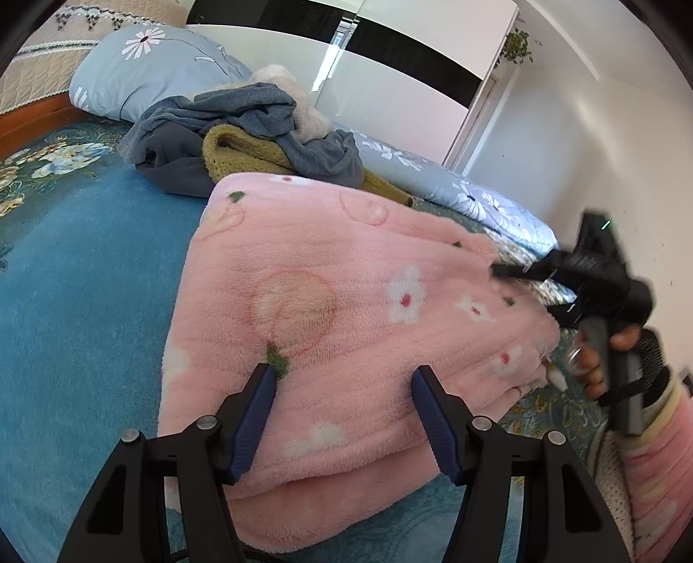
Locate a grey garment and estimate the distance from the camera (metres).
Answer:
(263,120), 0.276 metres

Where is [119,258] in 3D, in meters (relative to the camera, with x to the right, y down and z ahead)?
(-0.192, -0.023, 0.172)

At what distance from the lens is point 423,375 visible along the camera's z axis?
0.331 feet

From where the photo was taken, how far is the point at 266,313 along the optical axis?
11.6cm

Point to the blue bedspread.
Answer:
(76, 305)

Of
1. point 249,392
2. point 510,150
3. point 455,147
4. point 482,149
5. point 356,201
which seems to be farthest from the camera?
point 482,149

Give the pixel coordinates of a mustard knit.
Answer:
(245, 153)

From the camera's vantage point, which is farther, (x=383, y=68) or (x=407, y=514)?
(x=383, y=68)

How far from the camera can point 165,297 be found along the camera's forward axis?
6.53 inches

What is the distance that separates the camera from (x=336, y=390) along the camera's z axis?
0.104 meters

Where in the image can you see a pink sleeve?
[660, 478]

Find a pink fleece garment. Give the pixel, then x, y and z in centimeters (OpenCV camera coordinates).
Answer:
(344, 314), at (-0.1, 1.6, 12.8)

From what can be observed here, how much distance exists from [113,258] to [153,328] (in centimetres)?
9.2

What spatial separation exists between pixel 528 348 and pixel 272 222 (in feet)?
0.642

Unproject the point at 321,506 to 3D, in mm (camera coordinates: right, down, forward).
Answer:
(-9, 88, 80)

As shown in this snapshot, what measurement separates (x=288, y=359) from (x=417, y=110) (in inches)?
79.01

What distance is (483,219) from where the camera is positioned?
2.510 feet

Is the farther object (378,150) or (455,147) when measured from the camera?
(455,147)

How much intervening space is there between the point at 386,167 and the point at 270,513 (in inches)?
28.03

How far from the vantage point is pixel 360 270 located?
14.4 cm

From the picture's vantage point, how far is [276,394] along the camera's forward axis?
0.324ft

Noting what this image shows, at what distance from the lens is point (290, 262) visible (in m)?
0.135
